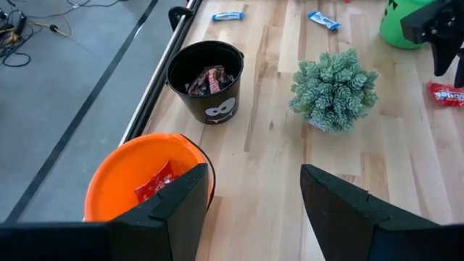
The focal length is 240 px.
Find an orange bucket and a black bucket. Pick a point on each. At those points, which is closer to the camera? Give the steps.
Orange bucket: pixel (135, 160), depth: about 36.6 cm
Black bucket: pixel (213, 108), depth: about 44.4 cm
Comparison: 36.6 < 44.4
Closer to the camera: orange bucket
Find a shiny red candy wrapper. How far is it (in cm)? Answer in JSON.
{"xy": [448, 95], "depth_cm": 47.0}
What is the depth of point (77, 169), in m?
1.467
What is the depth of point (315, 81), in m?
0.388
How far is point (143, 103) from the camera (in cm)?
54.1
